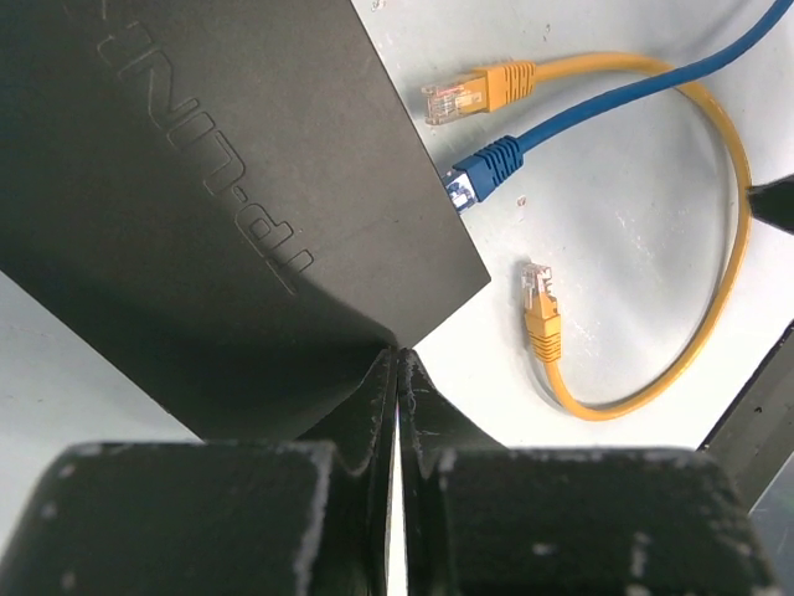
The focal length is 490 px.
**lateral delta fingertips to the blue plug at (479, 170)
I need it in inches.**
Right 1.1 inches.

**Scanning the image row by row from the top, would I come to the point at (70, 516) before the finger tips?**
No.

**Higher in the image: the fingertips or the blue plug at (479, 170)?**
The blue plug at (479, 170).

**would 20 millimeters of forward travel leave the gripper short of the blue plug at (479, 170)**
Yes.

